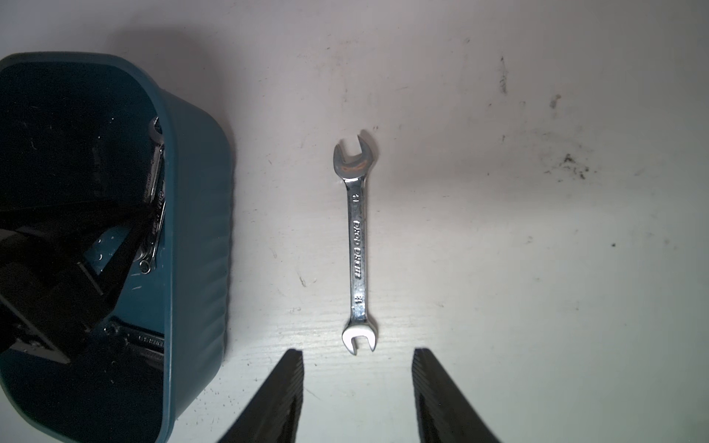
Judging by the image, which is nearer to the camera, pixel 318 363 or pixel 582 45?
pixel 582 45

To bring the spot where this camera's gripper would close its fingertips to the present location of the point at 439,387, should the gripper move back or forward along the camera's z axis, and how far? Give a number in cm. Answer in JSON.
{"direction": "back", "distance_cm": 2.3}

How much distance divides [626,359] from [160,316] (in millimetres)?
356

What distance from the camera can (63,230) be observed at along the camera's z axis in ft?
0.455

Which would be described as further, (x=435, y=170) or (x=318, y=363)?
(x=318, y=363)

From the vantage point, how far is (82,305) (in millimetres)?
143

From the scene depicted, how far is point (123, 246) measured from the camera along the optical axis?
175 mm

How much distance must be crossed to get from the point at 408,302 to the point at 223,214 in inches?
5.88

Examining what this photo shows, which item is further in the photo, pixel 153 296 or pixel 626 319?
pixel 153 296

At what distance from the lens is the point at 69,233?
0.465ft

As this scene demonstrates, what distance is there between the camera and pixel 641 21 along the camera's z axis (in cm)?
13.8

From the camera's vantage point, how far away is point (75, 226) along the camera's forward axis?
0.481 feet

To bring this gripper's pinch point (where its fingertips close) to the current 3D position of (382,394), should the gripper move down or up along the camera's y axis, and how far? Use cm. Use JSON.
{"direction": "down", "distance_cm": 7.5}

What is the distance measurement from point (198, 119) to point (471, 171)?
0.178 m

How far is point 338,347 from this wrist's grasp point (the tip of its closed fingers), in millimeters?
110

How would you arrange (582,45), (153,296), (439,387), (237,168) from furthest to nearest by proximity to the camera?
(153,296), (237,168), (582,45), (439,387)

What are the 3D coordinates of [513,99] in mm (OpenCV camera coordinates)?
(100, -70, 155)

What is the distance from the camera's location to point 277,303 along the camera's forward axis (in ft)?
0.668

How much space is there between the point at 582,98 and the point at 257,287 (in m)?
0.253

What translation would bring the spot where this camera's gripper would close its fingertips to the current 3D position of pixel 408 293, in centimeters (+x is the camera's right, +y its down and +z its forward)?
(3.9, -0.1, 8.5)

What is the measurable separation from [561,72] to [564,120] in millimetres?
27

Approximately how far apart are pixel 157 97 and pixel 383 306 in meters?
0.181

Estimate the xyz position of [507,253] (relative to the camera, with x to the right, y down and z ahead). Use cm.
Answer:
(10.1, 2.0, 16.4)

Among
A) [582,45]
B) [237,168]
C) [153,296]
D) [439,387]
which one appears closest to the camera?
[439,387]

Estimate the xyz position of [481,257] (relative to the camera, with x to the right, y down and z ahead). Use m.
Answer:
(0.086, 0.024, 0.167)

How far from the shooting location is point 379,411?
0.194m

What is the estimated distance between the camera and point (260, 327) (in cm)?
20.9
